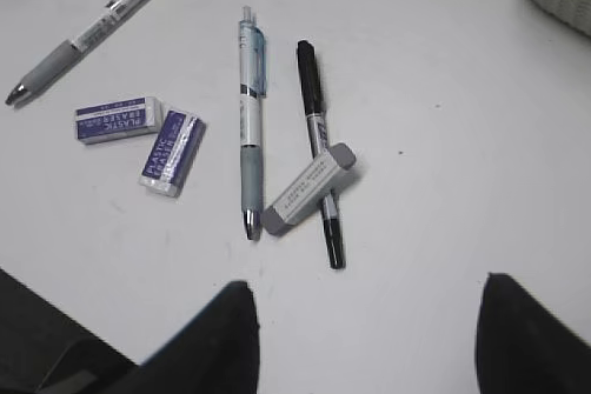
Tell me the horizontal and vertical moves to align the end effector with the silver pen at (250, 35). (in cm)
6.6 cm to the left, 2.1 cm up
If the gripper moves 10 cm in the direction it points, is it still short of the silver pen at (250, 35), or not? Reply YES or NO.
YES
